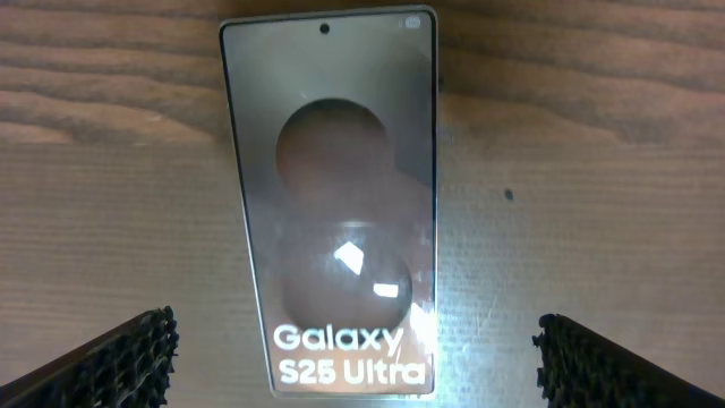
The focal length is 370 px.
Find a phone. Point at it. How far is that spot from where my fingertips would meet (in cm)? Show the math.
Where the fingertips would meet: at (361, 334), depth ≈ 9.5 cm
Phone: at (331, 73), depth ≈ 13.2 cm
Forward = object depth - fingertip depth = 13.2 - 9.5 = 3.7 cm
Right of the fingertips ≈ -1.1 cm
Down from the fingertips ≈ -8.1 cm
Straight-line distance = sqrt(forward^2 + right^2 + down^2) = sqrt(3.7^2 + (-1.1)^2 + (-8.1)^2) = 9.0 cm
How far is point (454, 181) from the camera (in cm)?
15.1
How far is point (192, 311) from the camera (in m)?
0.172
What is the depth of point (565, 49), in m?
0.136
